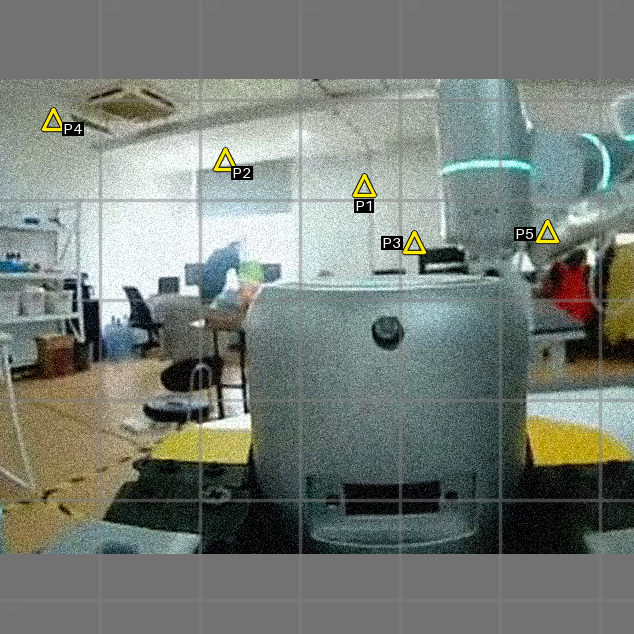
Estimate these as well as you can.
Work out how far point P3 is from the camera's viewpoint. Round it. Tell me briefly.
The range from the camera to point P3 is 5.0 m.
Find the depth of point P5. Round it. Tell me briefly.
The depth of point P5 is 1.6 m.
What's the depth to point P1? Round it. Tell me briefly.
Measured from the camera, point P1 is 5.1 m away.
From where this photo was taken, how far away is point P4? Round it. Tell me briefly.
The camera sees point P4 at a depth of 4.1 m.
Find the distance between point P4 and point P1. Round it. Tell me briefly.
A string stretched from point P4 to point P1 would measure 3.6 m.
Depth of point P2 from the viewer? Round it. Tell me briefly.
Point P2 has a depth from the camera of 5.5 m.
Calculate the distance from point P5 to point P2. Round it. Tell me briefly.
The distance separating point P5 and point P2 is roughly 4.7 m.
